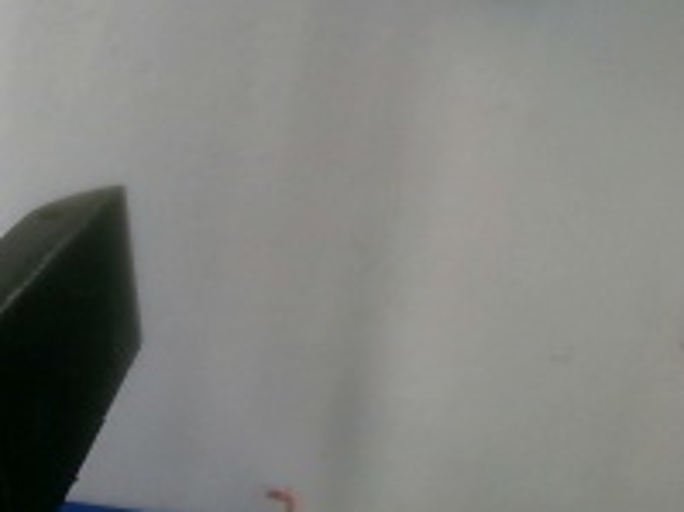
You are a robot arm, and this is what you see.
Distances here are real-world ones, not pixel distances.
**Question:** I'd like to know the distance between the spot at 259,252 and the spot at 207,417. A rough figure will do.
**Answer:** 6cm.

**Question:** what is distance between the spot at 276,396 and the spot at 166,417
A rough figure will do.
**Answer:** 4cm.

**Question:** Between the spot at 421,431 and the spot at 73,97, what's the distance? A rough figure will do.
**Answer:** 15cm.

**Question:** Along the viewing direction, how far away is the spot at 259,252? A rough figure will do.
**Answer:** 24cm.

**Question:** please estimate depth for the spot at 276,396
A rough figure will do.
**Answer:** 25cm.

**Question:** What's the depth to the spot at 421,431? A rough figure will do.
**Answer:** 25cm.

